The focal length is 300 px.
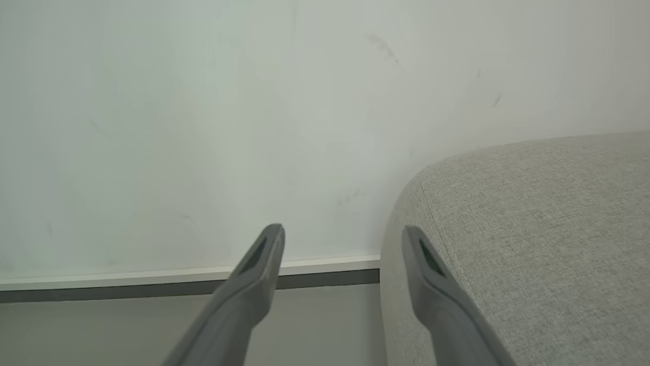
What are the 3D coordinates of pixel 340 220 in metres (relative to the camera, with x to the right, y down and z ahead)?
(0.026, 0.068, 0.534)

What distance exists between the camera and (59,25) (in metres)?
0.408

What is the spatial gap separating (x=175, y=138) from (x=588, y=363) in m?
0.521

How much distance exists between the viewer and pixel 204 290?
2.033 feet

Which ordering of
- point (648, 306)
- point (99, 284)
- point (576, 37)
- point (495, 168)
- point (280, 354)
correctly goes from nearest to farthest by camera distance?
1. point (648, 306)
2. point (495, 168)
3. point (576, 37)
4. point (280, 354)
5. point (99, 284)

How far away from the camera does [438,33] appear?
0.387 metres

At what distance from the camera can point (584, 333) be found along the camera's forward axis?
11.9 centimetres

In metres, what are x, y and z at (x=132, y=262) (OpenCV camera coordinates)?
(-0.389, 0.162, 0.605)

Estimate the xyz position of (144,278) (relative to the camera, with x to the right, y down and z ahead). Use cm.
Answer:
(-37.1, 19.7, 60.9)

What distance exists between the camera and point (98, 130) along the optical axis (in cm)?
47.4

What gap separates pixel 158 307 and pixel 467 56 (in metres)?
0.715

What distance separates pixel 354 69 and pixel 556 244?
0.329 m

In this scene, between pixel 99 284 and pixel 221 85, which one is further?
pixel 99 284

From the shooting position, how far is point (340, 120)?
0.447 m

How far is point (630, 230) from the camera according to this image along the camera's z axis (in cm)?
15.3

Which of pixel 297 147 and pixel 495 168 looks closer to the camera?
pixel 495 168

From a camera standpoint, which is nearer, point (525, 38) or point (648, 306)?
point (648, 306)

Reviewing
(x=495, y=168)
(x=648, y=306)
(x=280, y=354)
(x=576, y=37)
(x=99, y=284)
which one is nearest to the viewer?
(x=648, y=306)

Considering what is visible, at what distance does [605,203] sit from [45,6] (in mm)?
624

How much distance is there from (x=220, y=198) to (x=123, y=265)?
0.284m

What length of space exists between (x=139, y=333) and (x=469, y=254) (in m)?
0.634

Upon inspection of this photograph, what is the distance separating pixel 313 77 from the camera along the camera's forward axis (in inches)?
16.64

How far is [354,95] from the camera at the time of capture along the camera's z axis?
0.430 meters
